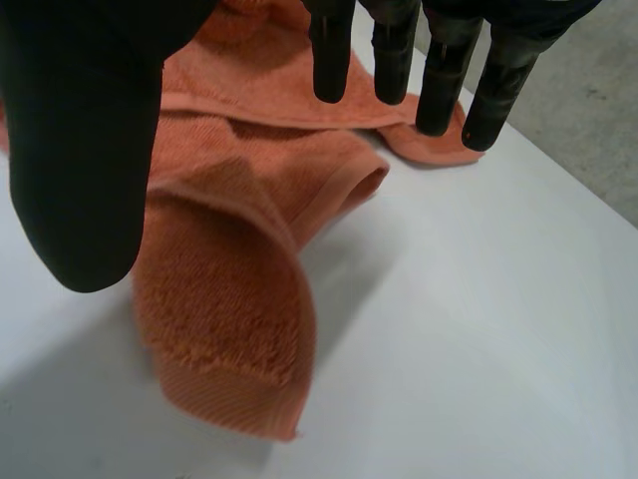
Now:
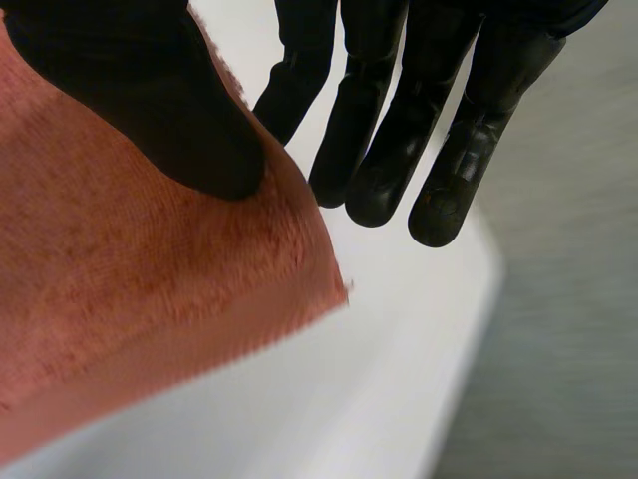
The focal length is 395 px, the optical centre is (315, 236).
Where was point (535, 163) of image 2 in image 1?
[627, 139]
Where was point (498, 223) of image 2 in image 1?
[609, 209]
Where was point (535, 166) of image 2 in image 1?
[628, 142]
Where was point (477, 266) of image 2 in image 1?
[620, 249]
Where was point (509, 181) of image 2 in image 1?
[606, 165]
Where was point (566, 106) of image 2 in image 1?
out of view
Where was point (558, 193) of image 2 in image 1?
out of view
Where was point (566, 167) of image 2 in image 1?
out of view
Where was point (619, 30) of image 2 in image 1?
out of view
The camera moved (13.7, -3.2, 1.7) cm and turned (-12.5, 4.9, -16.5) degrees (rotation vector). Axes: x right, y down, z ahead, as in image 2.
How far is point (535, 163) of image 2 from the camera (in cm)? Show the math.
In image 1: (627, 139)
Lens distortion: small
Corrected for the turn = (627, 139) rotated by (12.5, -4.9, 16.5) degrees = (616, 142)
Parallax in x = 616 - 535 = 81 px
Pixels from centre = 616 - 315 = 301 px
Depth = (focal length · move right - pixels from centre · move ahead) / parallax = (395 · 13.7 - 301 · 1.7) / 81 = (5411.5 - 511.7) / 81 = 4899.8 / 81 = 60.5 cm
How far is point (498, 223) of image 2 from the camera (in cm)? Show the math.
In image 1: (609, 209)
Lens distortion: small
Corrected for the turn = (609, 209) rotated by (12.5, -4.9, 16.5) degrees = (572, 203)
Parallax in x = 572 - 498 = 74 px
Pixels from centre = 572 - 315 = 257 px
Depth = (focal length · move right - pixels from centre · move ahead) / parallax = (395 · 13.7 - 257 · 1.7) / 74 = (5411.5 - 436.9) / 74 = 4974.6 / 74 = 67.2 cm
